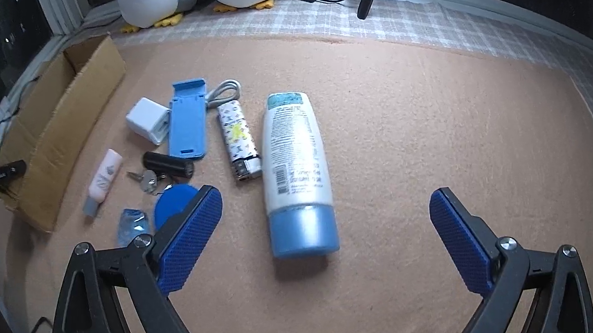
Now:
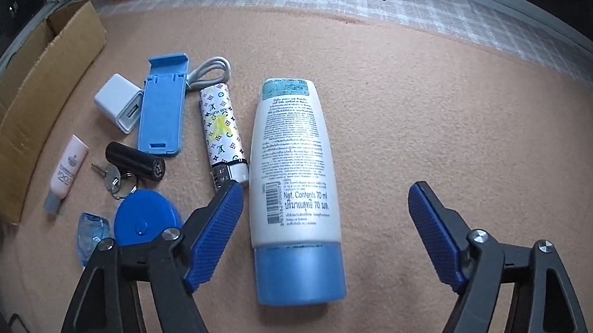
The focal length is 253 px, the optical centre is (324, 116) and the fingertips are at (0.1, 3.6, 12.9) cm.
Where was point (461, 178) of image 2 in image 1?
[432, 158]
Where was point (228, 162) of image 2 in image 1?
[245, 157]
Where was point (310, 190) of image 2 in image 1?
[307, 168]
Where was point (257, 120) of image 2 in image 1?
[265, 125]
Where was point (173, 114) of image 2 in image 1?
[198, 126]
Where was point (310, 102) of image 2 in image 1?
[304, 109]
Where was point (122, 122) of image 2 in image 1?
[155, 135]
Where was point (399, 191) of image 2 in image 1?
[379, 171]
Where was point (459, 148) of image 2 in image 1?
[428, 136]
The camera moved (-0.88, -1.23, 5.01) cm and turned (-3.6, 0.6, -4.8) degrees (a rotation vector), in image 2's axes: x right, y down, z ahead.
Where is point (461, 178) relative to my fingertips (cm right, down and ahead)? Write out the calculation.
Same point in image 1: (432, 158)
Lens distortion: too large to triangulate
Estimated depth ≈ 15.6 cm
Right of the camera ≈ 9.7 cm
Down from the camera ≈ 4.4 cm
Offset = (right, down, depth) − fingertips = (9.7, 4.4, 15.6) − (0.1, 3.6, 12.9) = (9.6, 0.8, 2.7) cm
Is that point where the fingertips would close? no
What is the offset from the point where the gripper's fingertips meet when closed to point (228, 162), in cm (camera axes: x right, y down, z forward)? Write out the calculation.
Same point in image 1: (245, 157)
Lens distortion: small
Corrected for the turn = (245, 157) rotated by (3.6, -0.6, 4.8) degrees = (240, 134)
Disparity in y = 134 − 162 = -28 px
Pixels from centre = 134 − 116 = 18 px
Depth = (focal length × move down − pixels from centre × move ahead) ÷ disparity = (253 × (-1.23) − 18 × 5.01) ÷ (-28) = (-311.19 − 90.18) ÷ (-28) = -401.37 ÷ (-28) = 14.3 cm
Right of the camera ≈ -5.8 cm
Down from the camera ≈ 2.8 cm
Offset = (right, down, depth) − fingertips = (-5.8, 2.8, 14.3) − (0.1, 3.6, 12.9) = (-5.9, -0.8, 1.4) cm
Is that point where the fingertips would close? no
